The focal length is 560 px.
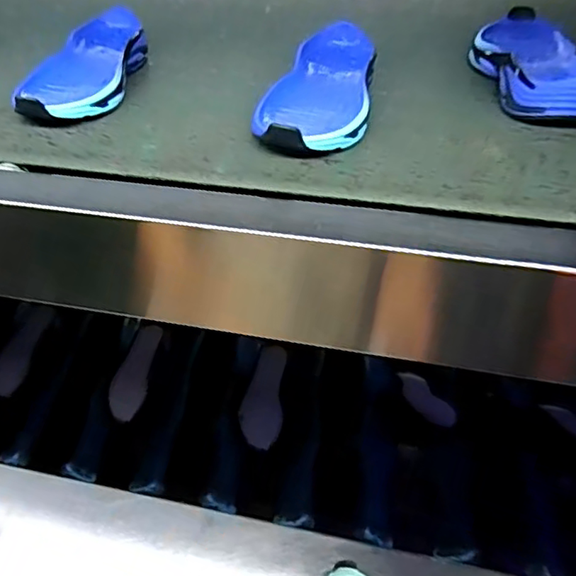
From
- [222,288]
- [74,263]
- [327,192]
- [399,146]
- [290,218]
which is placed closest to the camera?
[290,218]

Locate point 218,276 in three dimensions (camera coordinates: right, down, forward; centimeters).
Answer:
(-11.1, -1.6, 83.5)

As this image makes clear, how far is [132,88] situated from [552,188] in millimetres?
352

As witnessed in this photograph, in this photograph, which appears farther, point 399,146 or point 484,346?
point 484,346

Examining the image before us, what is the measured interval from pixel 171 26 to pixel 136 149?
0.292 m

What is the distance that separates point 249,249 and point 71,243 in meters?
0.257

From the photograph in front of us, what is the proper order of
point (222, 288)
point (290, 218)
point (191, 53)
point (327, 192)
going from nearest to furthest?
point (290, 218) → point (327, 192) → point (191, 53) → point (222, 288)

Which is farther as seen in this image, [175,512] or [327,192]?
[175,512]

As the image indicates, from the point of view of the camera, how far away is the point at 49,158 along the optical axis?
414mm

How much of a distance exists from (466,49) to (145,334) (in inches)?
21.62

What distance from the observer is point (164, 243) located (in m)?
0.799

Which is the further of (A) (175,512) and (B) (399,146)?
(A) (175,512)

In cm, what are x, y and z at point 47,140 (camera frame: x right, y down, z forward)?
(-19.9, -12.1, 43.5)

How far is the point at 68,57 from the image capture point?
1.695ft

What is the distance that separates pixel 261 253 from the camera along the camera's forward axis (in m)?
0.840

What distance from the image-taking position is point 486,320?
782 millimetres

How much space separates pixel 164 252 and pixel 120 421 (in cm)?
25.2

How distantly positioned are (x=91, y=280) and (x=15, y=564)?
1.250ft

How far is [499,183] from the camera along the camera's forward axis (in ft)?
1.448

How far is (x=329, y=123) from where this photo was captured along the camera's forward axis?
0.468 metres

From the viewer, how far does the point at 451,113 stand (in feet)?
1.701

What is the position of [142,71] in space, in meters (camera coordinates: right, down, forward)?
(-0.148, -0.212, 0.548)

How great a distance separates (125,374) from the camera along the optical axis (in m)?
0.792
